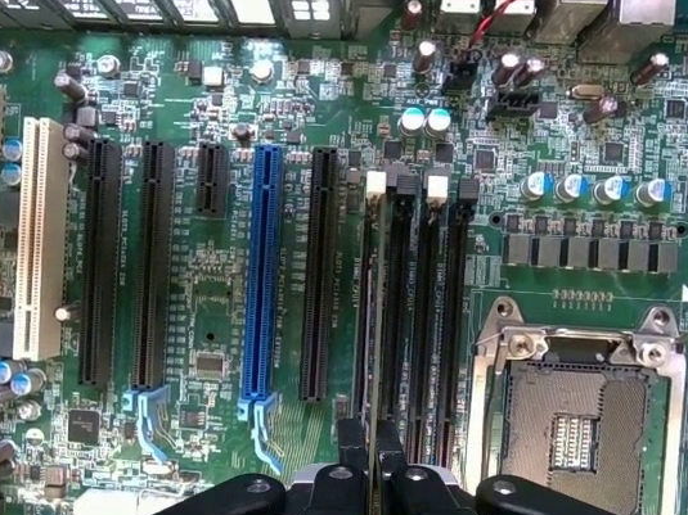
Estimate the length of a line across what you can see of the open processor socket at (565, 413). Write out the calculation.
Actual size ≈ 7.6 cm
Edge pixels: (471, 408), (683, 420)
Size in the image = √((683 - 471)² + (420 - 408)²) = 212 px
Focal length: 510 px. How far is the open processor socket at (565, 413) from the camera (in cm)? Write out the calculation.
Depth = focal length · actual size / size in the image = 510 · 7.6 / 212 = 18.3 cm
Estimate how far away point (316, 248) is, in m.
0.179
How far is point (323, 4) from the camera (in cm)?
16.2
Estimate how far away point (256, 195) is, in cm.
17.8
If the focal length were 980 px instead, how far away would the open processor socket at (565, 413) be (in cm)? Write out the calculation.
Depth = focal length · actual size / size in the image = 980 · 7.6 / 212 = 35.1 cm
